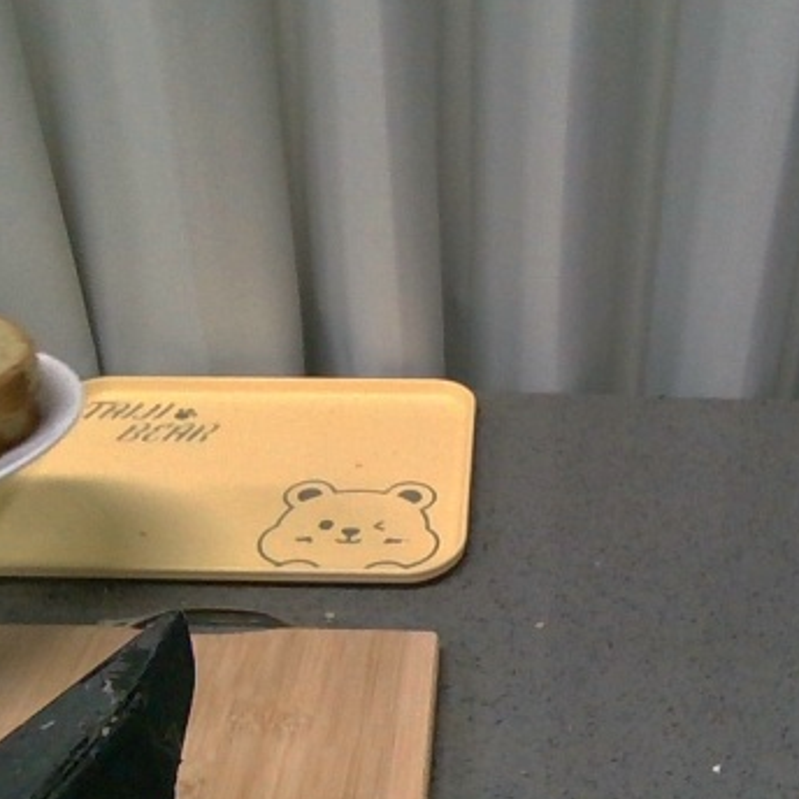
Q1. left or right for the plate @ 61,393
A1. left

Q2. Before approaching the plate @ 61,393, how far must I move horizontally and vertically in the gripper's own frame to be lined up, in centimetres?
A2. left 20.9, down 13.7

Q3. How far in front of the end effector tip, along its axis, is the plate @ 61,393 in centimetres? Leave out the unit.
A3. 31.6

